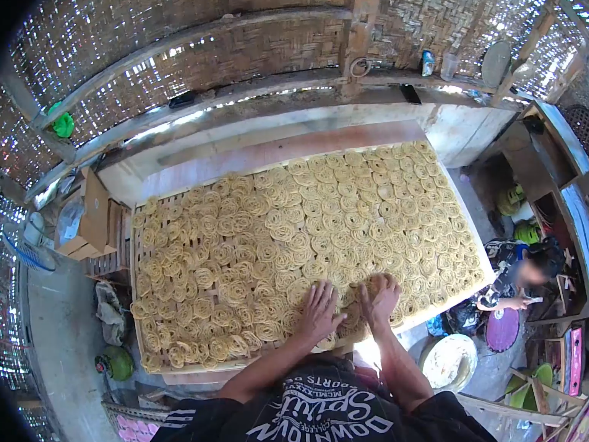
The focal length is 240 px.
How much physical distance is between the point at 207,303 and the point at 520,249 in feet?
4.322

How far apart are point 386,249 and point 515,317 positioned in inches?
48.07

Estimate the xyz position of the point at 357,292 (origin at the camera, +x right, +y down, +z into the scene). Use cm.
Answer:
(16.9, 19.7, 60.6)

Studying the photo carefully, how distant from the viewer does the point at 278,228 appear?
0.690 m

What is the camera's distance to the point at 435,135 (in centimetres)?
114.1

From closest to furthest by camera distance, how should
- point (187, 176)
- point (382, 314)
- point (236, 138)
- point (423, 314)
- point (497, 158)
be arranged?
point (382, 314) → point (423, 314) → point (187, 176) → point (236, 138) → point (497, 158)

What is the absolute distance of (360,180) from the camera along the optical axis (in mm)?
745

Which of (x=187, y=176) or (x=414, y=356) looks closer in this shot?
(x=187, y=176)

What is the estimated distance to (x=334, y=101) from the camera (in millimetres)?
821

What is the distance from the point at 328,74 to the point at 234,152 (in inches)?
18.61

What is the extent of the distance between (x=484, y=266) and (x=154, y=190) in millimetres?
1198

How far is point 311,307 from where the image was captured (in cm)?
55.0

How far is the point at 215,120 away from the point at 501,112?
1.645m

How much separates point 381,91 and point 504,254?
977 mm

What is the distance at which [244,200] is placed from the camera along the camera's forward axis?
721mm

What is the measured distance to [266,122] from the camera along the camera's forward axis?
86.0 centimetres

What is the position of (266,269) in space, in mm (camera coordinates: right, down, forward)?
(-80, 133, 642)

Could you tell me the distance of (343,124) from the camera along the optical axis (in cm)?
96.2

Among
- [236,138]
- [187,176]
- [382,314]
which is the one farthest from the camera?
[236,138]

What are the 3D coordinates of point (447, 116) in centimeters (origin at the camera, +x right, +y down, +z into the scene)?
(82.0, -58.1, 99.1)

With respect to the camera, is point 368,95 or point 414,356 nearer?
point 368,95

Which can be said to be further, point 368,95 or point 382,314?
point 368,95

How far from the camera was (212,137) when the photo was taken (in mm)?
853
